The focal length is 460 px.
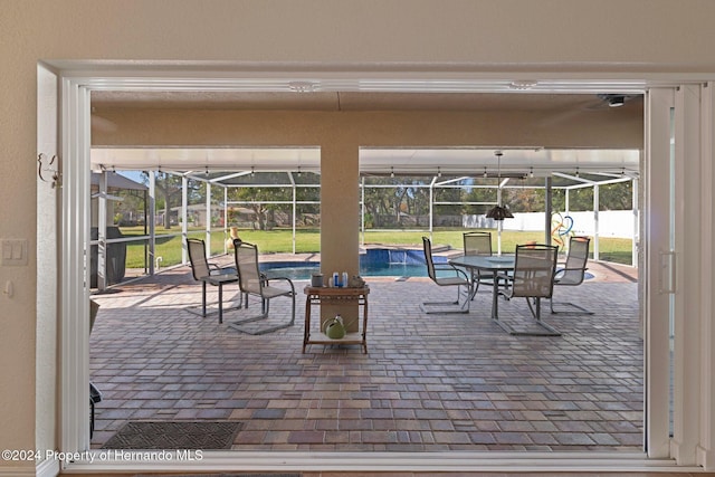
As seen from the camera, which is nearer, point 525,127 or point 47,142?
point 47,142

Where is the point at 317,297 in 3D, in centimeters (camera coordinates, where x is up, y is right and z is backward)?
(-55, -37, -427)

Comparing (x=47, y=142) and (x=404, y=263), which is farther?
(x=404, y=263)

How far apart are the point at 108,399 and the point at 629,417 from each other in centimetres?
339

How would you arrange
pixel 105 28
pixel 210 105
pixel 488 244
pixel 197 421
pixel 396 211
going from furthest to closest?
pixel 396 211 → pixel 488 244 → pixel 210 105 → pixel 197 421 → pixel 105 28

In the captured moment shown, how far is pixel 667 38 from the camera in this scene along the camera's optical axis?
204 cm

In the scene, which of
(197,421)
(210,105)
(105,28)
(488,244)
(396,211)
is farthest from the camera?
(396,211)

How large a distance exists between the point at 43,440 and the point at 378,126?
348cm

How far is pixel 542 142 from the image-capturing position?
4492mm

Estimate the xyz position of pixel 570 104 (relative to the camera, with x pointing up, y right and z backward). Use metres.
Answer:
(1.20, 1.90, -4.10)

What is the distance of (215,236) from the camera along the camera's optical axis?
12.2m

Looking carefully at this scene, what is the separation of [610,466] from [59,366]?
2673 mm

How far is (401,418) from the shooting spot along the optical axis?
2803 mm

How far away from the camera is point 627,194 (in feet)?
38.1

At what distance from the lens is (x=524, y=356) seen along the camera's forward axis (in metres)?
4.11

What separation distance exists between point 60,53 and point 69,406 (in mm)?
1620

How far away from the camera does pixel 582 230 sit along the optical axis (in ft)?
41.6

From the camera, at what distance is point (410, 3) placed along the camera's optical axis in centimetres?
205

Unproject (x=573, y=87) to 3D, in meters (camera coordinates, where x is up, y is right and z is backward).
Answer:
(0.75, 1.08, -2.29)

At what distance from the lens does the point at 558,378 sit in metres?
3.55

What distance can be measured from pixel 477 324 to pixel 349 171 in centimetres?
243

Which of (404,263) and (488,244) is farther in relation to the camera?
(404,263)

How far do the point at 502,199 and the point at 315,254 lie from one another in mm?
5480
